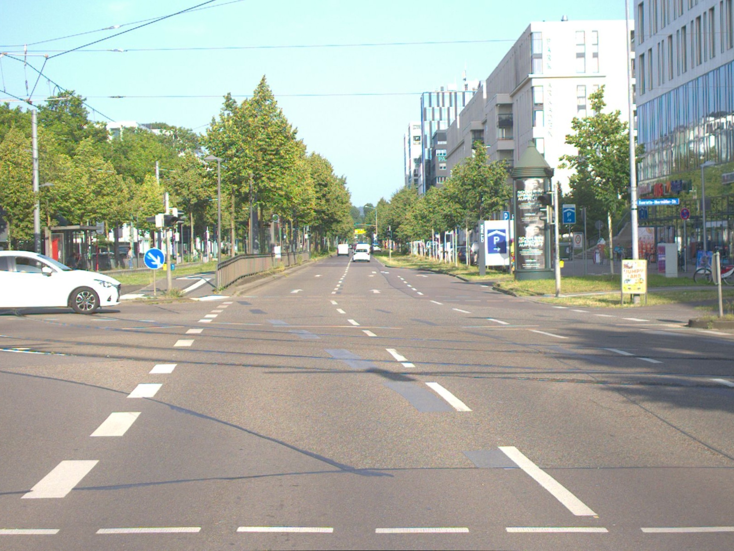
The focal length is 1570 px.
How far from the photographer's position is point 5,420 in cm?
1349

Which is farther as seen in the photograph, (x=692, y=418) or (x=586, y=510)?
(x=692, y=418)

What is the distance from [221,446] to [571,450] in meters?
2.57

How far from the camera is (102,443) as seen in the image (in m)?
11.9

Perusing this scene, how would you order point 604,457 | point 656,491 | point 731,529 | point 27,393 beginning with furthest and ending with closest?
point 27,393, point 604,457, point 656,491, point 731,529

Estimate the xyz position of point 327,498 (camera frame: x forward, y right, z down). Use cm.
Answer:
(936, -23, 132)

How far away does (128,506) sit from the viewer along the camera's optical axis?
29.5ft

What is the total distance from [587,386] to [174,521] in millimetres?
8375

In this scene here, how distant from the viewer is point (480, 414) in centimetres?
1350

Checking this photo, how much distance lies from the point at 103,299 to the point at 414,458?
2593 cm

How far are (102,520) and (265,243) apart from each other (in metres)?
61.9

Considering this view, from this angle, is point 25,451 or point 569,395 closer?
point 25,451

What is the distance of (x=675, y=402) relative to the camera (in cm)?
1453

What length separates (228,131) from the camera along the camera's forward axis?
64.6m

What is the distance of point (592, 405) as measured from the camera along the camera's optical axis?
46.8ft

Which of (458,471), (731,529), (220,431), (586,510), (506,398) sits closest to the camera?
(731,529)

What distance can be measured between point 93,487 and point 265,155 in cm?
5696

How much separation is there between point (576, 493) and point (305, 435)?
120 inches

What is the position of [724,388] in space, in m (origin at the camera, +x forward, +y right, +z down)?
(15.94, 3.63, 1.13)

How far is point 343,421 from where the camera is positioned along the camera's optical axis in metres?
13.1

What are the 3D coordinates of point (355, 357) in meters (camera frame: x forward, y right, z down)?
(20.46, -0.15, 1.06)

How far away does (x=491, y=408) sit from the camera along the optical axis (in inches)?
552

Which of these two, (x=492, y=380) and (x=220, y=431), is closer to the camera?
(x=220, y=431)
